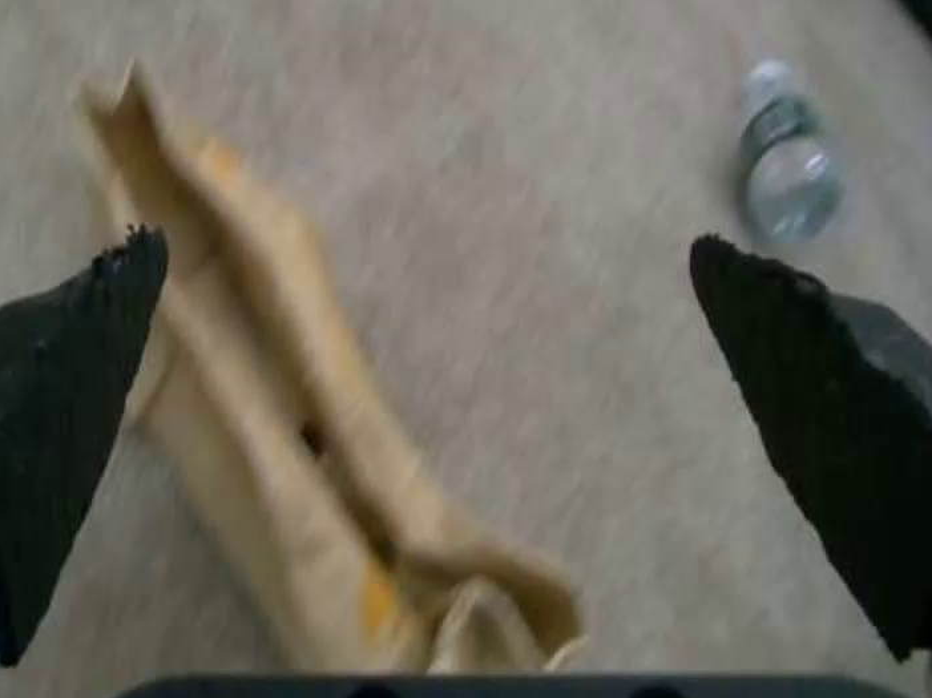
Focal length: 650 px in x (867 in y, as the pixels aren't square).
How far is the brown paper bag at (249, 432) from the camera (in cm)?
20.7
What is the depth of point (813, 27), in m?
0.752
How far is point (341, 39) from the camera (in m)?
0.353
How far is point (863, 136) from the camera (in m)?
0.678
